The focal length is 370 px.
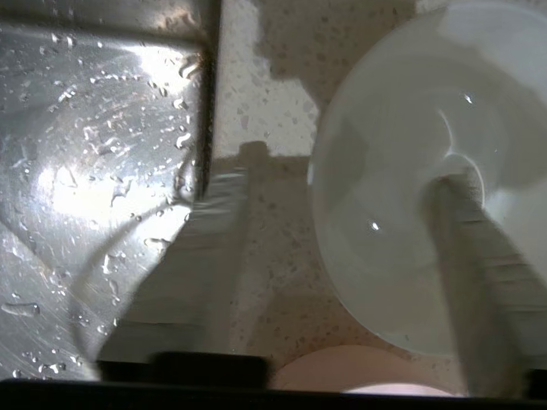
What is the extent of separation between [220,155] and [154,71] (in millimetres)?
224

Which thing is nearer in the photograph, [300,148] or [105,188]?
[300,148]

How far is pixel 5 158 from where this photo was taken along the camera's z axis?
34.2cm

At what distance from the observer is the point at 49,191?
1.140 ft

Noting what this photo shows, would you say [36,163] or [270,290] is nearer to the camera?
[270,290]

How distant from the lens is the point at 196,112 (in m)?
0.340

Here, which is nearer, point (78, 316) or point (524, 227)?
point (524, 227)

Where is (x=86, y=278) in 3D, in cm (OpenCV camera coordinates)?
(-17.7, 7.0, 36.2)

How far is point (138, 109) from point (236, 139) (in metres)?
0.224

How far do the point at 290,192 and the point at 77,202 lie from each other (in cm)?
27.0

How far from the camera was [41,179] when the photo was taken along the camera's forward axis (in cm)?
34.5

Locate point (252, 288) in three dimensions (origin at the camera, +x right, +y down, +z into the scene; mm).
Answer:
(-9, 37, 162)

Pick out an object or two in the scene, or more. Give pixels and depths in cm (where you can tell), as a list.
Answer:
- speckled counter [269, 97]: 14.8 cm
- pale grey-white dish [508, 125]
- pale pink dish [348, 365]
- wet sink [81, 143]: 34.0 cm

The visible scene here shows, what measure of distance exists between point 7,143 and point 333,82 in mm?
320

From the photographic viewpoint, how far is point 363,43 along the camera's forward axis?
148mm

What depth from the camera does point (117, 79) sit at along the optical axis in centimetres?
33.4

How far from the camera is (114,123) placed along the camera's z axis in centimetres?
33.9

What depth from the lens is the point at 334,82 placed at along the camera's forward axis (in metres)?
0.149
